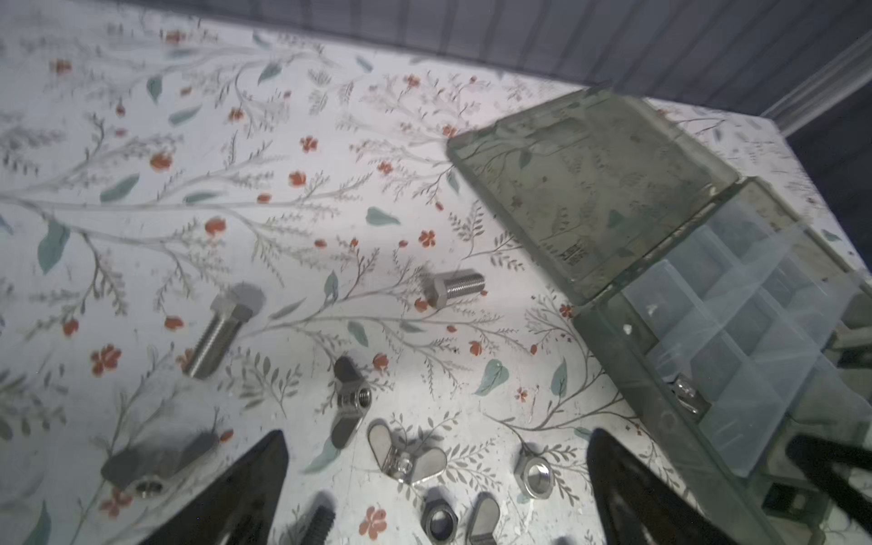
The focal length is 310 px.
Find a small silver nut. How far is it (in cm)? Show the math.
Location: (534, 473)
Edges: (515, 468), (553, 481)
Apparent size = √((553 − 515)² + (481 − 468)²) = 40 px
True size ≈ 2.8 cm
Distance from the camera = focal length × true size ÷ apparent size = 310 × 2.8 ÷ 40 = 21.7 cm
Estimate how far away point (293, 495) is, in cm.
19.1
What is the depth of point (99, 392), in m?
0.190
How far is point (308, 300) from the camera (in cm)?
23.8
